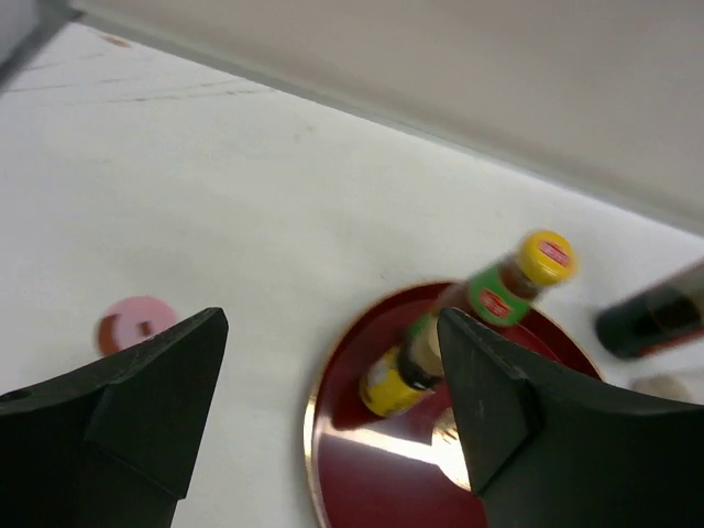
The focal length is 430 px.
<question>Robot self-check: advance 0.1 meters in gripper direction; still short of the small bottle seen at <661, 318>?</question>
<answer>Yes.</answer>
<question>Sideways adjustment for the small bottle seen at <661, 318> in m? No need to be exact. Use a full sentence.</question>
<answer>The lateral shift required before the jaws line up with the small bottle seen at <661, 318> is 0.30 meters right.</answer>
